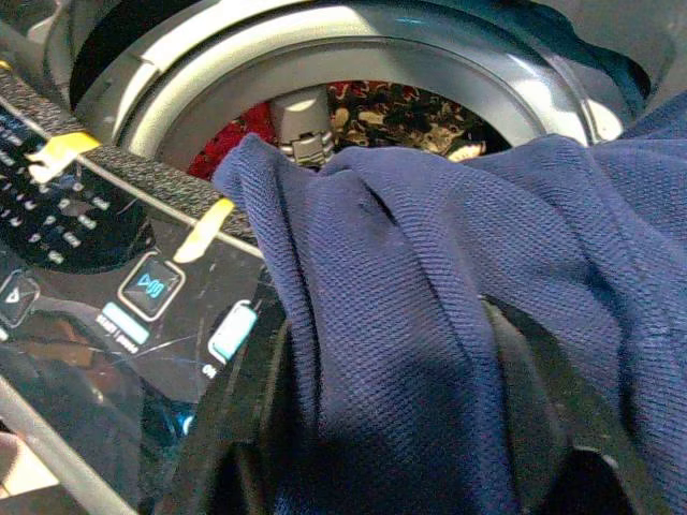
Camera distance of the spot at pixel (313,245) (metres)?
About 0.107 m.
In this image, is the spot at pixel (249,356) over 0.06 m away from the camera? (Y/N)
Y.
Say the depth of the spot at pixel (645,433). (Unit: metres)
About 0.091 m.
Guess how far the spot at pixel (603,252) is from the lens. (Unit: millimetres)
About 105 mm.
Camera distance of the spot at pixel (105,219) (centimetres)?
About 15.6 cm.
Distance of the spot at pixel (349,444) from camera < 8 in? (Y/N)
Y.
